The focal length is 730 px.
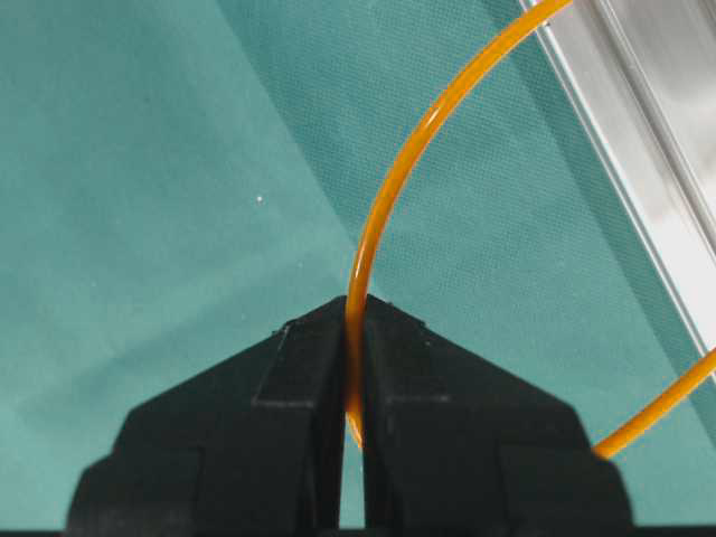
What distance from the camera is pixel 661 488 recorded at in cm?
27.3

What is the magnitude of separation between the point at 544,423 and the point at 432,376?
18mm

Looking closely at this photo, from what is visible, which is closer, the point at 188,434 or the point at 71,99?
the point at 188,434

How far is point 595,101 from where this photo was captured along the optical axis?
0.702ft

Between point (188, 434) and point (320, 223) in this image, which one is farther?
point (320, 223)

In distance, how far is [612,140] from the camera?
0.709 ft

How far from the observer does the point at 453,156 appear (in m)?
0.252

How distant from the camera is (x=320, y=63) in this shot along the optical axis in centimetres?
25.1

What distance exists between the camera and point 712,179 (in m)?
0.215

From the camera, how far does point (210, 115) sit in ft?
0.863

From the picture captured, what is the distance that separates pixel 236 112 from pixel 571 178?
120 mm

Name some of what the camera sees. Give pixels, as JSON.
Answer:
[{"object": "rubber", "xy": [386, 206]}]

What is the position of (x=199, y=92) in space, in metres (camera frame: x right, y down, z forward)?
(-0.055, -0.067, 0.261)

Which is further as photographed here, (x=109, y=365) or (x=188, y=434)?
(x=109, y=365)

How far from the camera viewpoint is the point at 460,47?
241 mm

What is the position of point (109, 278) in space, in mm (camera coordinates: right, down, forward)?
(-97, -1, 290)

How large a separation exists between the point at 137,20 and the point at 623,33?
0.164 metres

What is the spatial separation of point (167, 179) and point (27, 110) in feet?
0.199
